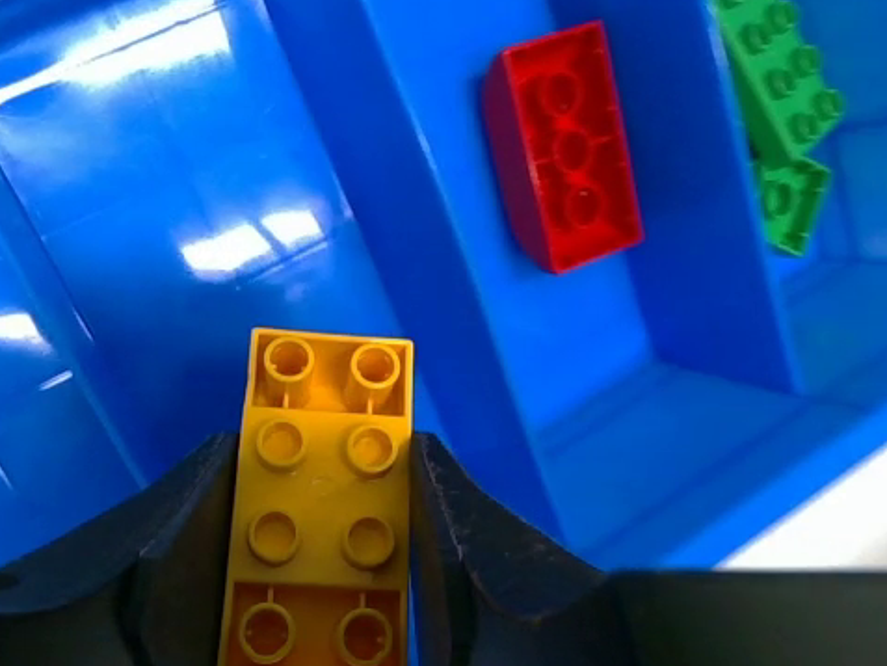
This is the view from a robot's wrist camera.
<question>An instruction says 'move ___ from the yellow two-by-four plastic brick at 318,518 to reach the red plastic brick at 568,146' in the camera's view. Which word would make it wrong, right or left?
Options: right | left</question>
<answer>left</answer>
<question>Seen by the camera, which item is not farther left, the red plastic brick at 568,146 or the yellow two-by-four plastic brick at 318,518?
Options: the yellow two-by-four plastic brick | the red plastic brick</question>
<answer>the red plastic brick</answer>
